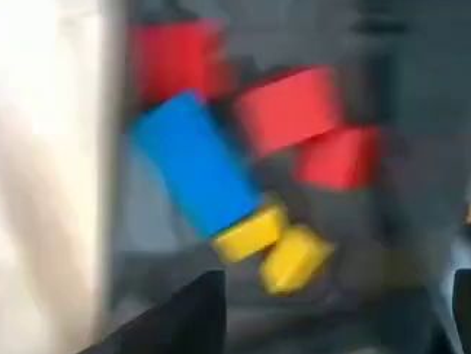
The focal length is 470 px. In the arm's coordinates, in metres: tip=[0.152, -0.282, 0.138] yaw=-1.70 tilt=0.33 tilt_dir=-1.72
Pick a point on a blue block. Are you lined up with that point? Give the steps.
Blue block: at (176, 136)
Where the gripper would land: (225, 166)
Error right in the image ≈ -0.021 m
Error up in the image ≈ 0.016 m
Image right, in the arm's axes = (cos(yaw), sin(yaw)) = (cos(-1.70), sin(-1.70)) = (-0.129, -0.992)
Image up, in the arm's axes = (-sin(yaw), cos(yaw)) = (0.992, -0.129)
Move = error right × image right + error up × image up = -0.021 × (-0.129, -0.992) + 0.016 × (0.992, -0.129) = (0.019, 0.019) m
Target = tip + move = (0.152, -0.282) + (0.019, 0.019) = (0.171, -0.263) m
Length of the move = √(0.019² + 0.019²) = 0.027 m
Lined up (within 0.02 m)? 0.027 ≥ 0.02, so no
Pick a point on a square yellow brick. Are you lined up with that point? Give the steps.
Square yellow brick: at (303, 251)
Where the gripper would land: (225, 166)
Error right in the image ≈ 0.039 m
Error up in the image ≈ -0.049 m
Image right, in the arm's axes = (cos(yaw), sin(yaw)) = (cos(-1.70), sin(-1.70)) = (-0.129, -0.992)
Image up, in the arm's axes = (-sin(yaw), cos(yaw)) = (0.992, -0.129)
Move = error right × image right + error up × image up = 0.039 × (-0.129, -0.992) + (-0.049) × (0.992, -0.129) = (-0.054, -0.032) m
Target = tip + move = (0.152, -0.282) + (-0.054, -0.032) = (0.098, -0.314) m
Length of the move = √((-0.054)² + (-0.032)²) = 0.063 m
Lined up (within 0.02 m)? 0.063 ≥ 0.02, so no
